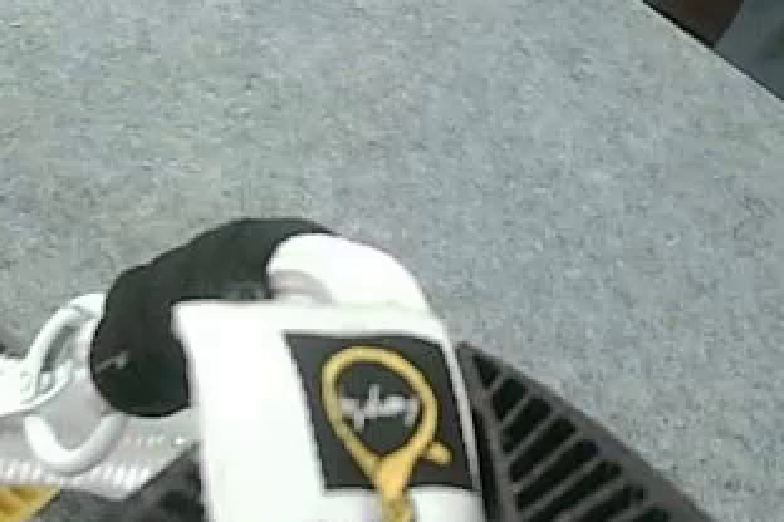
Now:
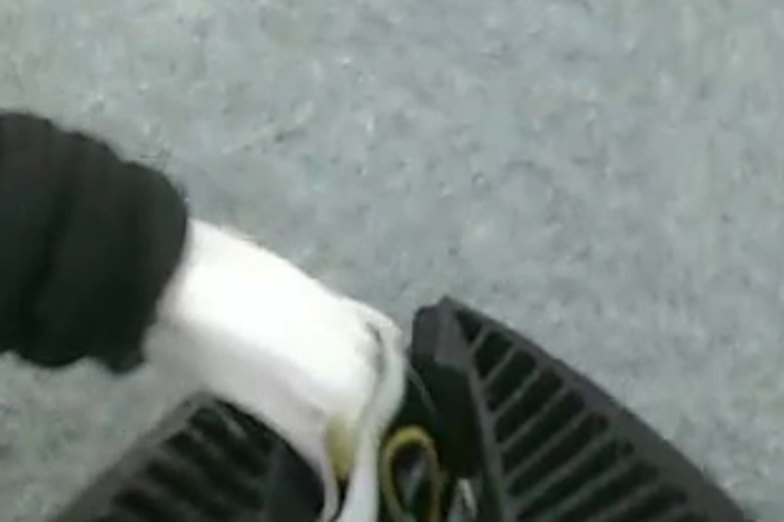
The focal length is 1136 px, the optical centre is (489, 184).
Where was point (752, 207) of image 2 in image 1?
out of view
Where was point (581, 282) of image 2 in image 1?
out of view
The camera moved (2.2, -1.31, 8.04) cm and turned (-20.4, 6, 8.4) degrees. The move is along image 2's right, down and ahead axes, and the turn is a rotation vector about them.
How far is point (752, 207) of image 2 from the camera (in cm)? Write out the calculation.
In image 1: out of view, so can't triangulate
Estimated depth: about 34.6 cm
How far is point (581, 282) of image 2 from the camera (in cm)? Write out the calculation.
In image 1: out of view, so can't triangulate
Estimated depth: about 32.2 cm
